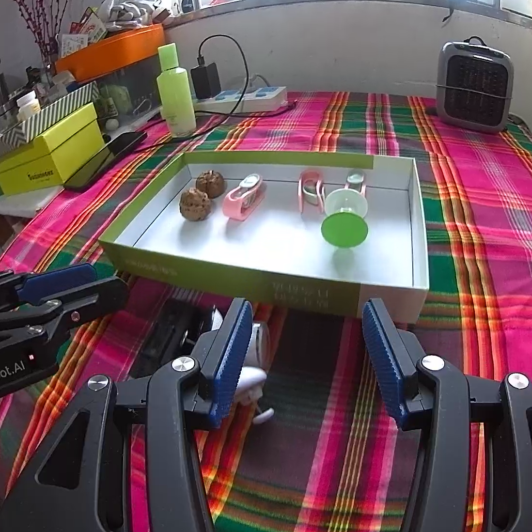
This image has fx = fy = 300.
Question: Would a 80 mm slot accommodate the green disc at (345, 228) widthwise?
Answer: yes

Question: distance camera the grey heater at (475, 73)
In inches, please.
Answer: 13.0 in

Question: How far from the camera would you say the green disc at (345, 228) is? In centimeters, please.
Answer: 21.1 cm

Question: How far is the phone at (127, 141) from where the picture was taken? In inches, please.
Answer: 16.6 in

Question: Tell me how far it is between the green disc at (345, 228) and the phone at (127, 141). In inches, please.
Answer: 16.4 in

